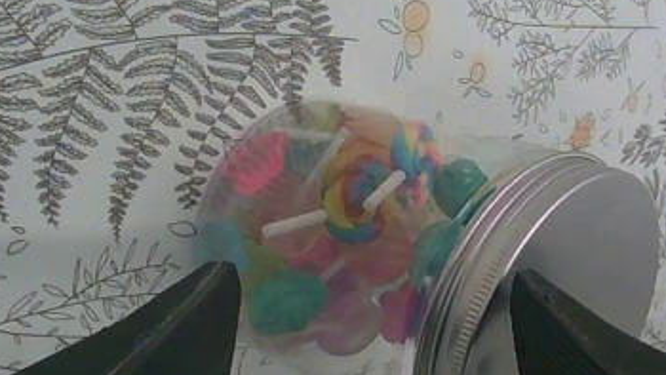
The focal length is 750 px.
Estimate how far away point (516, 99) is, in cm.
31.5
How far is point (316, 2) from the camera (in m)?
0.23
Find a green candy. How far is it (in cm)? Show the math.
Pixel: (282, 307)
Endpoints: (287, 271), (287, 332)
Size in pixels = 332 - 271 = 61 px
True size ~ 1.6 cm
Distance from the camera = focal length * true size / size in pixels = 750 * 1.6 / 61 = 19.7 cm
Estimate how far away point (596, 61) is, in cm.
35.2
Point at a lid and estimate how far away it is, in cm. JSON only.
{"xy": [573, 221], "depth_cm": 16.8}
